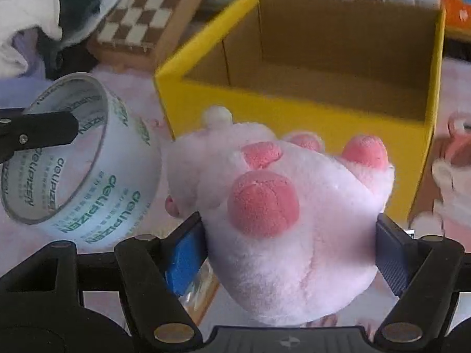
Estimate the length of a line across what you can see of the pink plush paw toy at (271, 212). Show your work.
Real span ≈ 6.2 cm
Endpoints: (252, 316), (286, 137)
Span in the image = sqrt((286 - 252)^2 + (316 - 137)^2) = 182 px
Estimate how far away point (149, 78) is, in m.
0.538
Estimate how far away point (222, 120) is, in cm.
15.7
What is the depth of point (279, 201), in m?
0.105
